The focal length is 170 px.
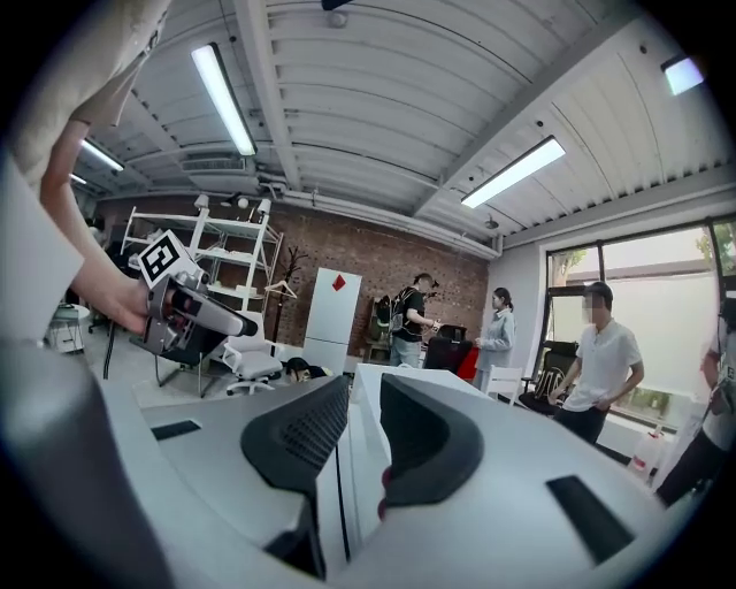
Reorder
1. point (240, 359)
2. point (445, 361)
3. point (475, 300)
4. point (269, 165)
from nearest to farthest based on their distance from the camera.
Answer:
point (240, 359), point (445, 361), point (269, 165), point (475, 300)

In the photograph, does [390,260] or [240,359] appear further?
[390,260]

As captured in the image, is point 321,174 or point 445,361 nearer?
point 445,361

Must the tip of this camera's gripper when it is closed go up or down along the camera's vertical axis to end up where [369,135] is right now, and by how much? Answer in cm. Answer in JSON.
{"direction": "up", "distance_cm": 176.6}

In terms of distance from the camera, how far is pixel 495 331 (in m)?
1.548

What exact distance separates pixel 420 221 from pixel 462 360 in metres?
2.067

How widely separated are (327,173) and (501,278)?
3681 mm

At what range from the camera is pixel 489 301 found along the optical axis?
3.197 meters

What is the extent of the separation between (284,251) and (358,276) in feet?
4.617

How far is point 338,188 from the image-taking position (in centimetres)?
259.8

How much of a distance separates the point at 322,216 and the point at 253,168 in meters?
1.326

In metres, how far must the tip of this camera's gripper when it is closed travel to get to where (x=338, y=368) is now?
2.183

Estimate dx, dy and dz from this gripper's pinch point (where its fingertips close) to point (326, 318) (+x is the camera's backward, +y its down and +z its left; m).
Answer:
(-1.961, 0.258, 0.522)

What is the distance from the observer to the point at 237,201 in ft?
7.658

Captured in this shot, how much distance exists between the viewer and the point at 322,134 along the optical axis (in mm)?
1544

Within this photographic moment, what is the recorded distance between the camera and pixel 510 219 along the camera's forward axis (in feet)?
7.589

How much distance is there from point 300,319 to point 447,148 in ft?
9.833

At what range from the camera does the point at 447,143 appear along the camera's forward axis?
138.9 centimetres

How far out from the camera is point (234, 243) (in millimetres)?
2414

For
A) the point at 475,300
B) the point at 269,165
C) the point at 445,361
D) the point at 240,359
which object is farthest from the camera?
the point at 475,300

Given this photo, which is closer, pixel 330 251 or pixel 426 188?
pixel 426 188

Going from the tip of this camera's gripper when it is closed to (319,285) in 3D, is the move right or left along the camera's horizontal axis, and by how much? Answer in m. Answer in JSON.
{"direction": "left", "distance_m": 0.609}

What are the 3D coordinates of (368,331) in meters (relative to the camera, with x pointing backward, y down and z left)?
(-2.689, 0.618, 0.014)

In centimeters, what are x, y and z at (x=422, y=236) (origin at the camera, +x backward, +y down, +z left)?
(-303.5, -103.3, -97.5)

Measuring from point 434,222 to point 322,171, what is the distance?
218.1cm

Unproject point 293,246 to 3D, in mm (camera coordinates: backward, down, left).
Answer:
(-2640, -744, 1227)

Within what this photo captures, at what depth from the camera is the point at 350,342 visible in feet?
8.942
